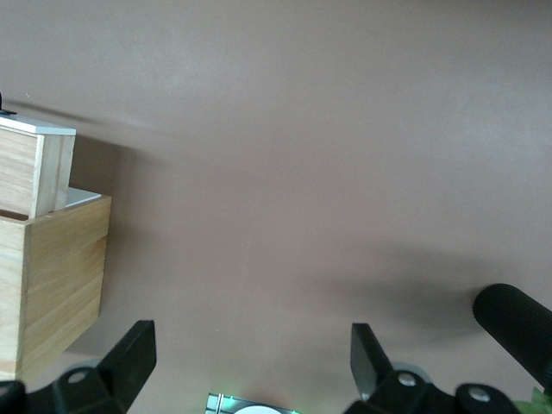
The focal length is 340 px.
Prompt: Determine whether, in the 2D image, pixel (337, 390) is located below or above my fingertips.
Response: below

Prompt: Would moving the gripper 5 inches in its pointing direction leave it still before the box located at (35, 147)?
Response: yes

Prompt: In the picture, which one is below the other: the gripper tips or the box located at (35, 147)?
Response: the gripper tips

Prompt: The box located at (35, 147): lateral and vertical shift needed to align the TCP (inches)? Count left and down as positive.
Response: [11.5, -4.2]

